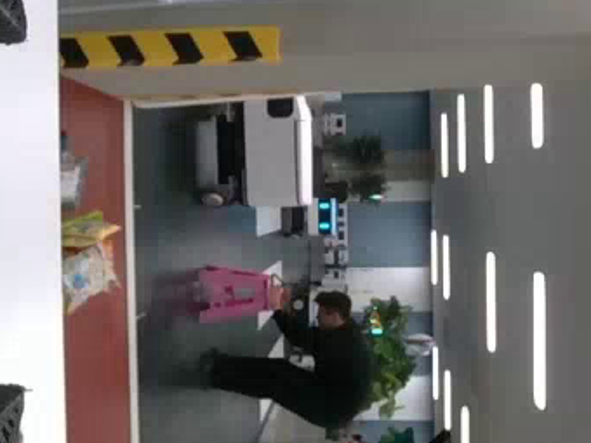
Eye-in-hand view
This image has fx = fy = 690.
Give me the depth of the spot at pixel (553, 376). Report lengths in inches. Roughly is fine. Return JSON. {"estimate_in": 236}
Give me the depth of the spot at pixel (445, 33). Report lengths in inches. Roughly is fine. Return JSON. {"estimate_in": 81}
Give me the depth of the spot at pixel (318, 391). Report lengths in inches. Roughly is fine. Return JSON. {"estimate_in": 171}
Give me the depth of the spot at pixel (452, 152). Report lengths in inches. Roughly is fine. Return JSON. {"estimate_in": 368}
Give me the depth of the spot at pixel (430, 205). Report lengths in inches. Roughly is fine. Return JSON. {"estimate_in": 385}
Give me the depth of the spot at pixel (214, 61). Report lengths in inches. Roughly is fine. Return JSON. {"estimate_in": 85}
